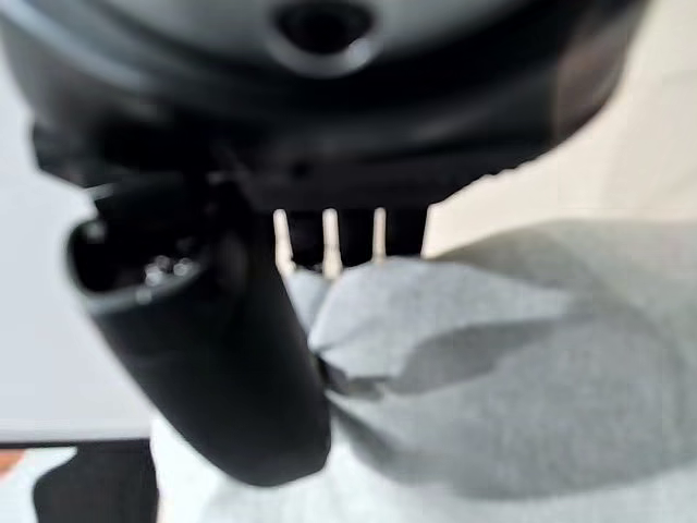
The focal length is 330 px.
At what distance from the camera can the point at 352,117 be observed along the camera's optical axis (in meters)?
0.050

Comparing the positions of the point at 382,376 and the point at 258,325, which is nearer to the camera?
the point at 258,325

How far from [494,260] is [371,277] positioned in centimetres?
3.8

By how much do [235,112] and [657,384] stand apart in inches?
4.45

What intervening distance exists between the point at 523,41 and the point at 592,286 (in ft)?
0.246

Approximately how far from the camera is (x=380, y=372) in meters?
0.096

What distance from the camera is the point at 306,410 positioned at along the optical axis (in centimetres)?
8.8

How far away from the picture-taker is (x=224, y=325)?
62 millimetres

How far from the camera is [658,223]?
103 millimetres

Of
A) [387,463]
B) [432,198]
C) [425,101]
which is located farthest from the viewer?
[387,463]

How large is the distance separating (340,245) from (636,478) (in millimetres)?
110

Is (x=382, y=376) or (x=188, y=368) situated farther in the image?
(x=382, y=376)

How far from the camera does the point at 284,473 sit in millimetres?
94

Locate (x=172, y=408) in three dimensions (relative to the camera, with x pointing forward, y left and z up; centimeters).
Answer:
(7.1, 3.7, -2.9)

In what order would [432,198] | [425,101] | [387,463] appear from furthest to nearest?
[387,463] > [432,198] > [425,101]

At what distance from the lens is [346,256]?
132 mm

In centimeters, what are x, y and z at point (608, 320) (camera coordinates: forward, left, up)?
(8.9, -7.1, -1.3)

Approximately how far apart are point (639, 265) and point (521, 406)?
5.3cm

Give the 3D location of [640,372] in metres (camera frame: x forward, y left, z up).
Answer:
(0.084, -0.075, -0.025)

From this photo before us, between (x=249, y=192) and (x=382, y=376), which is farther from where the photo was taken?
(x=382, y=376)

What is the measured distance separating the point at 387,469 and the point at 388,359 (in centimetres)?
3.2

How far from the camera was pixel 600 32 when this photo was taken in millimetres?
48

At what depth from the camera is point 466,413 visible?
3.53 inches
